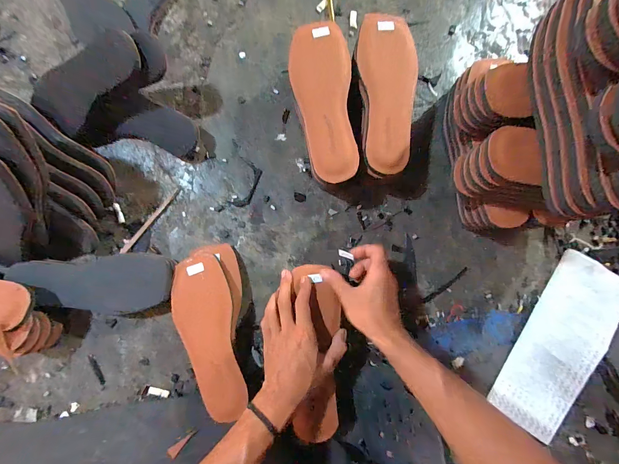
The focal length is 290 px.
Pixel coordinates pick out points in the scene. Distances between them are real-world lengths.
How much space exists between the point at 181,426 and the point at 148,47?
0.551 meters

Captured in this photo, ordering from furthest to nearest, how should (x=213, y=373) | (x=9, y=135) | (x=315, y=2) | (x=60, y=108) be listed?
(x=315, y=2), (x=60, y=108), (x=213, y=373), (x=9, y=135)

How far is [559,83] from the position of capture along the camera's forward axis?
0.301m

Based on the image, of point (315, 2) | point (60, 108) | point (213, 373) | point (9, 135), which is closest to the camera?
point (9, 135)

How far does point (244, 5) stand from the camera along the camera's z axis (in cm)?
51.9

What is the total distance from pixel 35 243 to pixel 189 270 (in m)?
0.226

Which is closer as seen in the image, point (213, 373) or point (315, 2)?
point (213, 373)

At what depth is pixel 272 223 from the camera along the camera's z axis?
0.479m

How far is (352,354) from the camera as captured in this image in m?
0.466

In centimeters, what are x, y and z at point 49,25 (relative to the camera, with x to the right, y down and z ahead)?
(-46.7, -37.0, 51.9)

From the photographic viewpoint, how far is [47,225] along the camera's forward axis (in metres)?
0.415

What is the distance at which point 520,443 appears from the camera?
0.274 meters

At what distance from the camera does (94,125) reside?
470 mm

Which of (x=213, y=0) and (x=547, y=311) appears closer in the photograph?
(x=547, y=311)

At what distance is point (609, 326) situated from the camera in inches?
17.91

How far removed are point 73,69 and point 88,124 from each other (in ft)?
0.268

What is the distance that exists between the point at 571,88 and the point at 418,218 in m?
0.245

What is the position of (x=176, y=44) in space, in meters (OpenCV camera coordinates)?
(-0.234, -0.331, 0.511)

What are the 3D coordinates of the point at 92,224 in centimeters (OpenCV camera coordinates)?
(-33.1, -1.2, 44.2)

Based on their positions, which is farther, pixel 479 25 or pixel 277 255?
pixel 479 25

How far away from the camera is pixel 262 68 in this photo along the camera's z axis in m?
0.506

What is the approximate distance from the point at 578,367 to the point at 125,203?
76.4 cm

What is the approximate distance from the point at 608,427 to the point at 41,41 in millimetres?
1146
